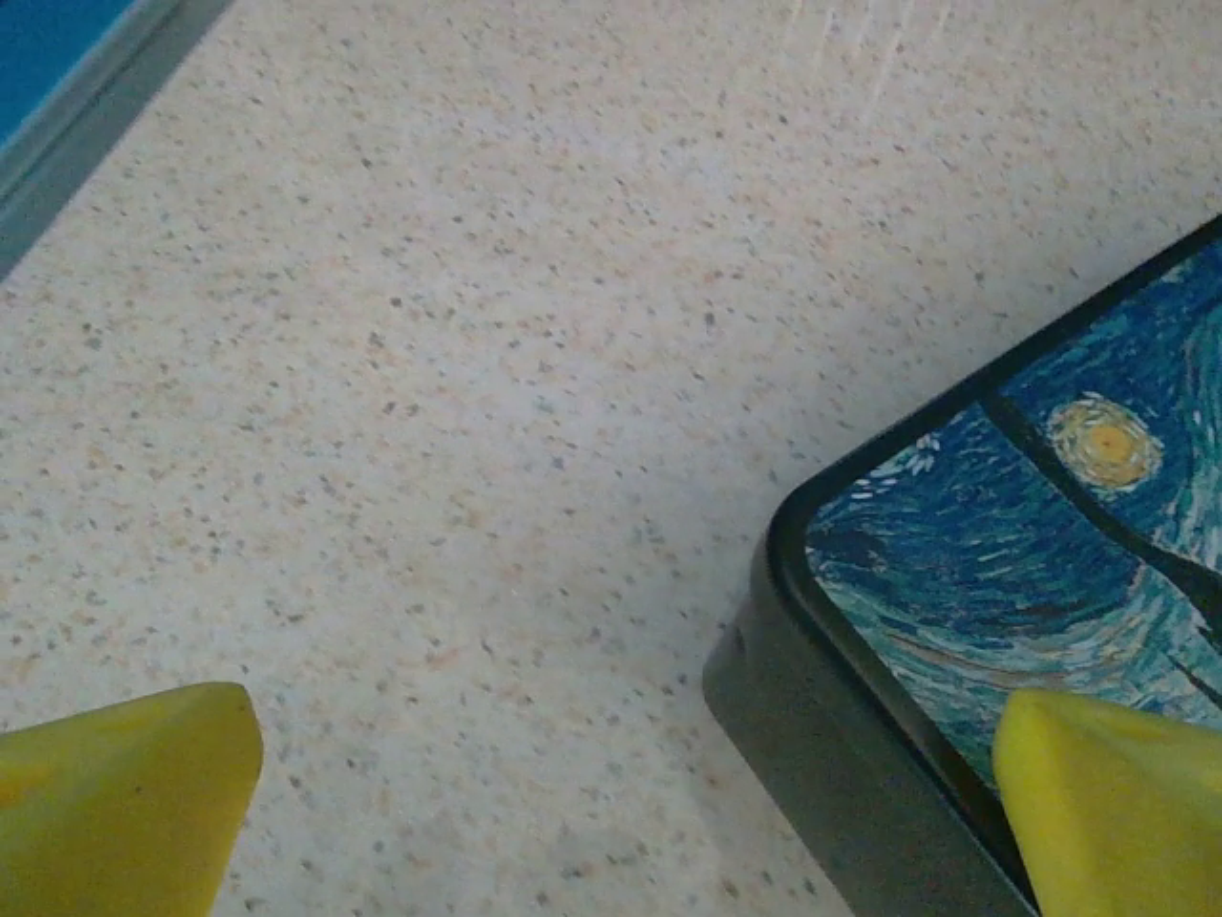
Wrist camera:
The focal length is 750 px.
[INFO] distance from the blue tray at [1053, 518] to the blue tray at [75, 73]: 39.0 centimetres
